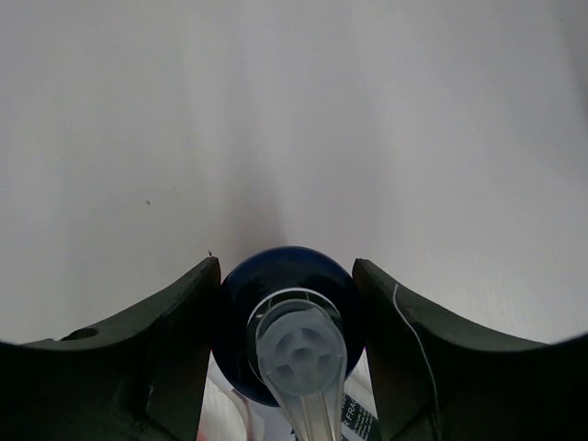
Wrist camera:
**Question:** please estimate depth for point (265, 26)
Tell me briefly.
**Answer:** The camera depth at point (265, 26) is 28.3 centimetres.

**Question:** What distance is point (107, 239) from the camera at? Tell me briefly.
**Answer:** The z-distance from the camera to point (107, 239) is 25.2 centimetres.

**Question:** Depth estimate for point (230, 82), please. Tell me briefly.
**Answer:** The camera's distance to point (230, 82) comes out to 27.5 centimetres.

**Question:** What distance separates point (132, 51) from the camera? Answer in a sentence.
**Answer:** Relative to the camera, point (132, 51) sits at a depth of 27.2 centimetres.

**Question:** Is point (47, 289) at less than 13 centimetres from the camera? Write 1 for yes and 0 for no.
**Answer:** 0

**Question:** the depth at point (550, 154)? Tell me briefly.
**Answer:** The distance between the lens and point (550, 154) is 28.9 centimetres.

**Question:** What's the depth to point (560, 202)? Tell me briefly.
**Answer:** Point (560, 202) sits 28.4 centimetres from the camera.

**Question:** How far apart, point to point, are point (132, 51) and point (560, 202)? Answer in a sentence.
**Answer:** In the real scene, point (132, 51) and point (560, 202) are separated by 35.7 centimetres, point to point.

